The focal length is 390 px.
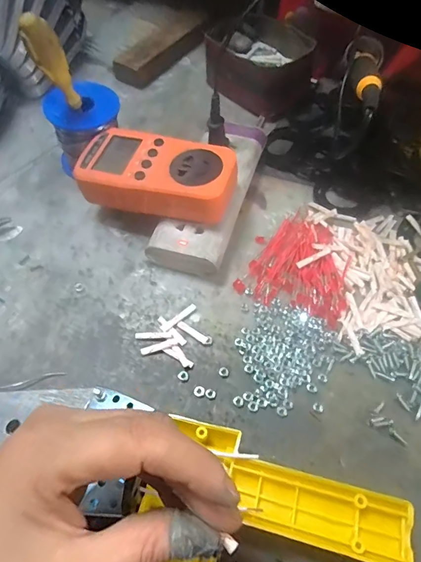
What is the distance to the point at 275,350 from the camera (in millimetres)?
298

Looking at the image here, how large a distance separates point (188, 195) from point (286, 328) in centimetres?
12.9

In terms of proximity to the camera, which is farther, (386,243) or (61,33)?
(61,33)

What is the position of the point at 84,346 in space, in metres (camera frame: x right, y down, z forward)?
(-0.095, 0.050, 0.298)

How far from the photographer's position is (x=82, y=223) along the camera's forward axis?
360 millimetres

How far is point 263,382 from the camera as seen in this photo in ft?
0.933

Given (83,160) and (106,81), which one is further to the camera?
(106,81)

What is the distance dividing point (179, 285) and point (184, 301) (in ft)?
0.049

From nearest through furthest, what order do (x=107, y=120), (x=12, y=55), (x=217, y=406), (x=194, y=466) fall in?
(x=194, y=466) < (x=217, y=406) < (x=107, y=120) < (x=12, y=55)

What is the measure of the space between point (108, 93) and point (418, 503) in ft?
1.332

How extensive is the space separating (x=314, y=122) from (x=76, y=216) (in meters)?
0.268

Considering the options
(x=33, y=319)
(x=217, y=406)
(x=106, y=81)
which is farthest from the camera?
(x=106, y=81)

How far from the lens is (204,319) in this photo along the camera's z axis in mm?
313

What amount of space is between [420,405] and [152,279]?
0.733 feet

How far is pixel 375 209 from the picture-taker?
0.380 m

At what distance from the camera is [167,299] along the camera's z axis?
1.052 feet

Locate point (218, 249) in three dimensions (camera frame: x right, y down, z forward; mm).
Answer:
(7, -25, 317)

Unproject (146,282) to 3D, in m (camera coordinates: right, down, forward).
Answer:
(-0.054, 0.001, 0.329)

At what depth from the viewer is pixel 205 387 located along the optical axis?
282 mm

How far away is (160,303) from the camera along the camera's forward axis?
1.045 ft

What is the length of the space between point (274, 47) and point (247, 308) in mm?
341

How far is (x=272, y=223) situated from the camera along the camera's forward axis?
0.365 metres

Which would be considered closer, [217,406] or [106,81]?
[217,406]
